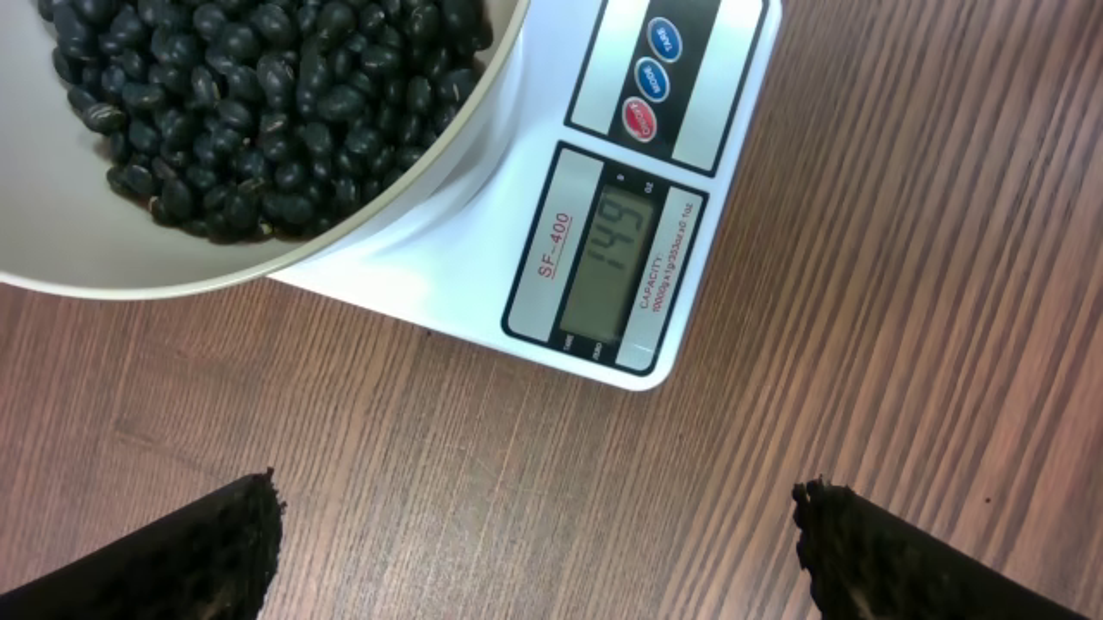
the display @ (607, 278) est. width: 2.0 cm
the display @ (607, 278) len: 5.1 cm
the scale @ (542, 264) observed depth: 18.8 cm
